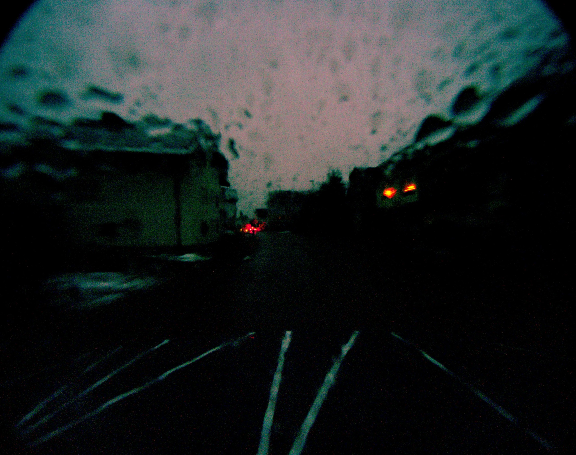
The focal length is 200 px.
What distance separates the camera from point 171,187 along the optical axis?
1230 centimetres

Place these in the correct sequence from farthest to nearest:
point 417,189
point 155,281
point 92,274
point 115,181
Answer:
point 417,189
point 115,181
point 92,274
point 155,281

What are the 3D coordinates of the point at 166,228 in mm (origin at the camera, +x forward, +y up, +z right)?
(12415, 78, -7524)

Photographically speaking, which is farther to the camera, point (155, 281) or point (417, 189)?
point (417, 189)

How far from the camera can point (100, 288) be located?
566 cm

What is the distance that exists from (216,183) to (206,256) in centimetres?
1003

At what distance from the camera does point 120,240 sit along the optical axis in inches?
476

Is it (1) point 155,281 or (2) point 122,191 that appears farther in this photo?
(2) point 122,191

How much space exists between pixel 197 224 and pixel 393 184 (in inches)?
614

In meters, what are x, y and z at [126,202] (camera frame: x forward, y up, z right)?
(12.01, 1.61, -9.64)

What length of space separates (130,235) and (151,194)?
2741 mm

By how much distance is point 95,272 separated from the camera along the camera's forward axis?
297 inches

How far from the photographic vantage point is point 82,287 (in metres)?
5.81

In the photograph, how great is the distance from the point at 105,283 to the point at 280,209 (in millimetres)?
63784

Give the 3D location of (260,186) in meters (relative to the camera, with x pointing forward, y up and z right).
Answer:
(69.73, 14.93, -9.79)

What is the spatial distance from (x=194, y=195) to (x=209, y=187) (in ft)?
13.5

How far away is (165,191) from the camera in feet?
40.3

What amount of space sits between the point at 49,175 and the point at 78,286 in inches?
407

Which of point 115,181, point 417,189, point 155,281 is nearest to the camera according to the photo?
point 155,281

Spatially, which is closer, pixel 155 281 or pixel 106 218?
pixel 155 281

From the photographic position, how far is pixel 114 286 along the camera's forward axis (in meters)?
5.89

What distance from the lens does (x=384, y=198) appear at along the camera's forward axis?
17969mm

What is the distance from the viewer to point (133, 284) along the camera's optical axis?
602 centimetres
